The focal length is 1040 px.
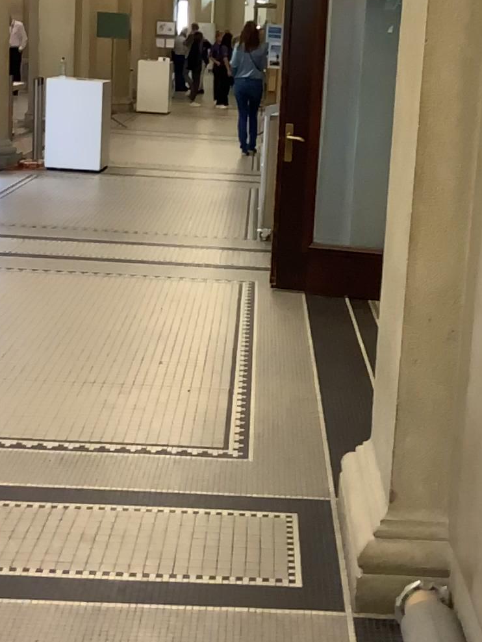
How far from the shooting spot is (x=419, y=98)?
292cm

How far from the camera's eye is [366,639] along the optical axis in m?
2.98

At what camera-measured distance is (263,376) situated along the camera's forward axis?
492 centimetres

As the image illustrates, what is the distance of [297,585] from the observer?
321 centimetres

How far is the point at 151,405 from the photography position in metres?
4.52

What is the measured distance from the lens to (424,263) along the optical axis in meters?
3.07

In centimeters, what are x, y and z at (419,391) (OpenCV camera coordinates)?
(54, 21, 312)

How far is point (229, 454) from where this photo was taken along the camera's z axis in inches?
162

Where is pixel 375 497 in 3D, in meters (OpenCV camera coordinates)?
(0.42, 0.54, 3.26)

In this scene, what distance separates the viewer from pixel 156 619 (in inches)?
119

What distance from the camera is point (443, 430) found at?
9.96 feet
